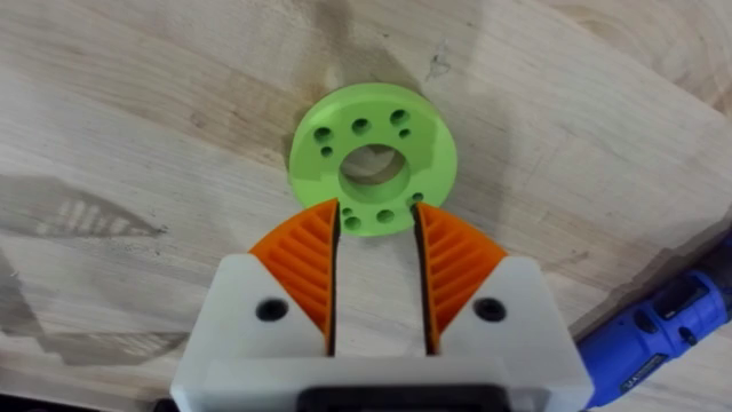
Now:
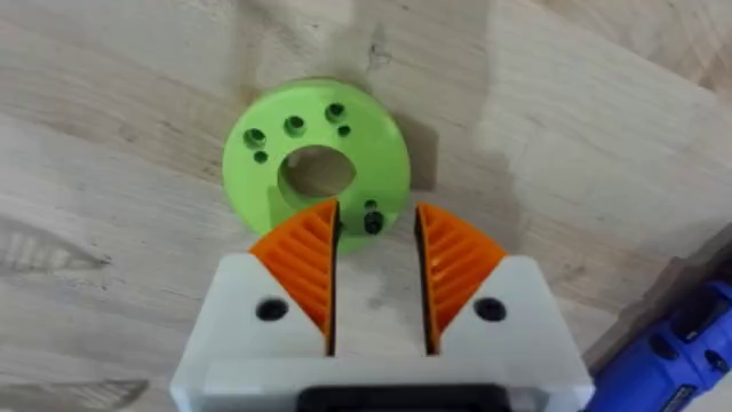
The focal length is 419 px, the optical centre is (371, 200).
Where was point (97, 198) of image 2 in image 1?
[162, 175]
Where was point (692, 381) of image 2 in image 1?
[665, 351]
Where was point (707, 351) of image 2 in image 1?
[681, 328]
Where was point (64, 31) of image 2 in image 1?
[149, 24]
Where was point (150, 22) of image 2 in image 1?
[232, 21]
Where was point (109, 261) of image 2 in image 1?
[165, 230]
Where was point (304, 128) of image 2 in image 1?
[369, 129]
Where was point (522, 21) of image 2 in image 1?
[571, 43]
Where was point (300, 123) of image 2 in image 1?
[365, 123]
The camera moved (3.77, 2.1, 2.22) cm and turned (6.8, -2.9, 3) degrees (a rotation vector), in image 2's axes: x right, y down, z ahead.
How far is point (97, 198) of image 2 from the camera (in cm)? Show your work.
Match in image 1: (162, 175)
Lens distortion: small
Without the rotation = (162, 175) rotated by (-6.8, 2.9, -3) degrees = (188, 235)
Disparity in x = 188 - 97 = 91 px
Pixels from centre = 188 - 371 = -183 px
Depth = (focal length * move right - pixels from centre * move ahead) / disparity = (419 * 3.77 - (-183) * 2.22) / 91 = (1579.63 - (-406.26)) / 91 = 1985.89 / 91 = 21.8 cm
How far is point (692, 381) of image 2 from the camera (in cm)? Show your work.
Match in image 1: (665, 351)
Lens distortion: small
Without the rotation = (665, 351) rotated by (-6.8, 2.9, -3) degrees = (724, 399)
Disparity in x = 724 - 692 = 32 px
Pixels from centre = 724 - 371 = 353 px
Depth = (focal length * move right - pixels from centre * move ahead) / disparity = (419 * 3.77 - 353 * 2.22) / 32 = (1579.63 - 783.66) / 32 = 795.97 / 32 = 24.9 cm
